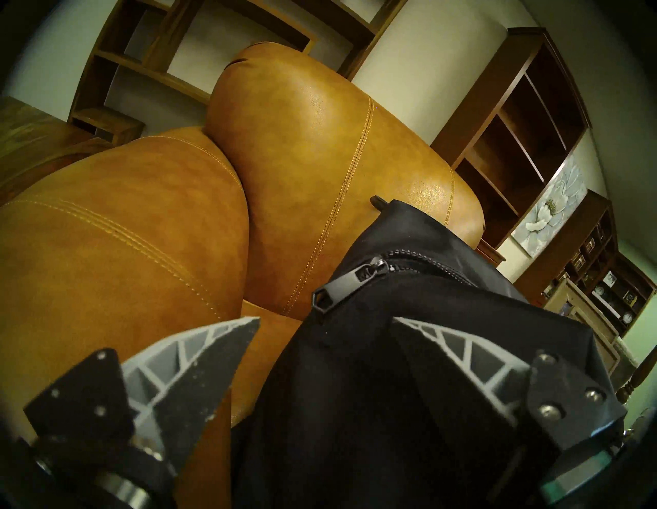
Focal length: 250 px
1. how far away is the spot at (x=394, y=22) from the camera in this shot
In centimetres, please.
118.1 cm
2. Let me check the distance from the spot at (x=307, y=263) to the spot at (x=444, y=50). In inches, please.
66.2 in
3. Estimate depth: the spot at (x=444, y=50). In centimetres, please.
130.2 cm
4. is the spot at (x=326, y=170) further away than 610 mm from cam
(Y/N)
N
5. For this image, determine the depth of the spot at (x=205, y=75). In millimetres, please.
1158 mm
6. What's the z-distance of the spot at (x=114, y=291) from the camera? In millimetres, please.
124 mm
